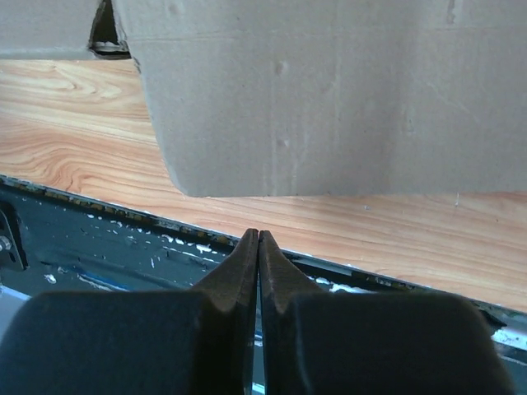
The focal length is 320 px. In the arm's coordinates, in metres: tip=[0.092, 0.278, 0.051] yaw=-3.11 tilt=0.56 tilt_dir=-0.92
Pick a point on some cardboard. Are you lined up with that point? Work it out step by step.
Cardboard: at (291, 96)
Going straight down, the gripper lands at: (274, 202)
Offset right in the image ~ 0.021 m
Offset up in the image ~ 0.065 m
Image right, in the arm's axes = (cos(yaw), sin(yaw)) = (cos(-3.11), sin(-3.11)) = (-1.000, -0.032)
Image up, in the arm's axes = (-sin(yaw), cos(yaw)) = (0.032, -1.000)
Move = offset right * image right + offset up * image up = 0.021 * (-1.000, -0.032) + 0.065 * (0.032, -1.000) = (-0.019, -0.066) m
Target = tip + move = (0.092, 0.278) + (-0.019, -0.066) = (0.073, 0.212) m
Length of the move = sqrt((-0.019)**2 + (-0.066)**2) = 0.069 m
Lined up (within 0.02 m)? 0.069 >= 0.02, so no
